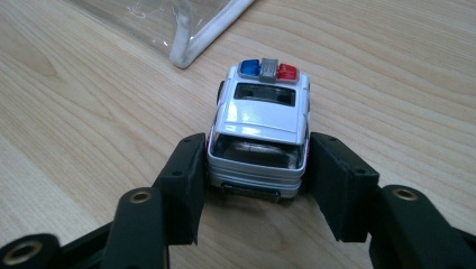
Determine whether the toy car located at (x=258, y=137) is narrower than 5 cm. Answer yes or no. Yes
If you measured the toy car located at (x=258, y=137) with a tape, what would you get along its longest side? 5.2 cm
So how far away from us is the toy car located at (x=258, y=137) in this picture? 7.9 cm
